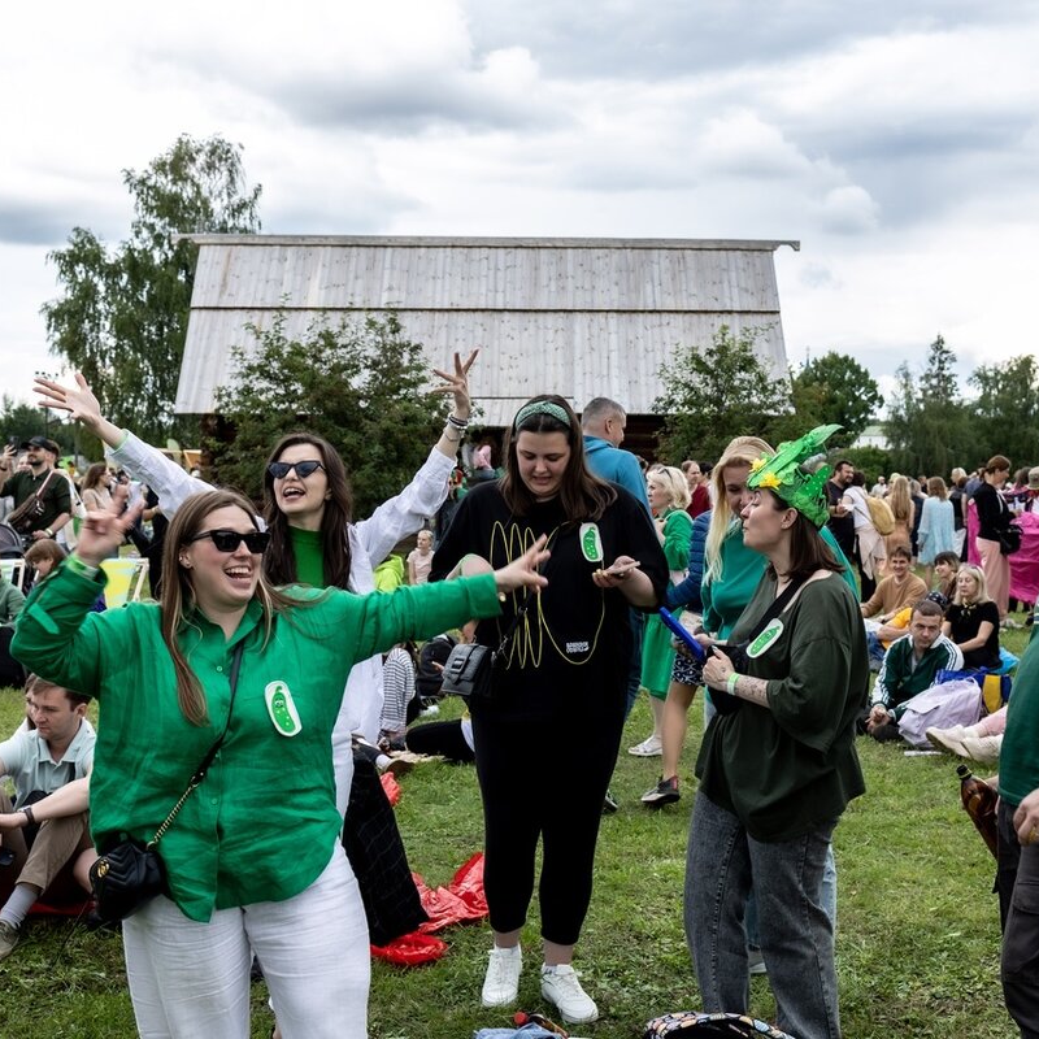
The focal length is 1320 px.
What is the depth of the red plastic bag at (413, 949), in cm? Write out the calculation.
Edge pixels: (373, 958), (445, 942)
Real size: about 28.3 cm
Size in the image = sqrt((445 - 373)^2 + (958 - 942)^2) = 74 px
Depth = focal length * real size / size in the image = 1320 * 28.3 / 74 = 504.8 cm
